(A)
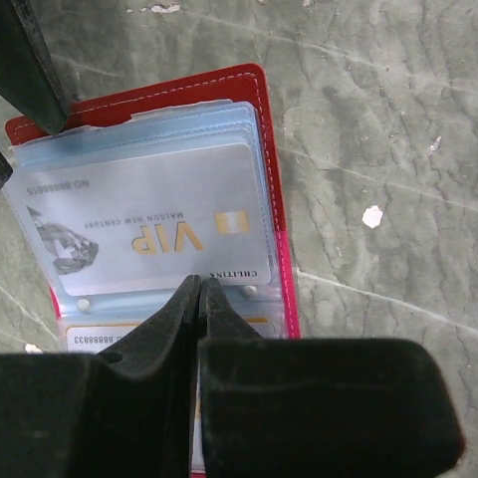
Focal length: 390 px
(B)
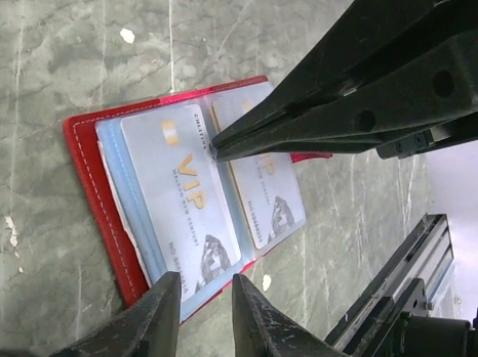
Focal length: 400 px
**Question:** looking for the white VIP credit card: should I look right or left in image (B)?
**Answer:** left

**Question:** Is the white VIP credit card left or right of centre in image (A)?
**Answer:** left

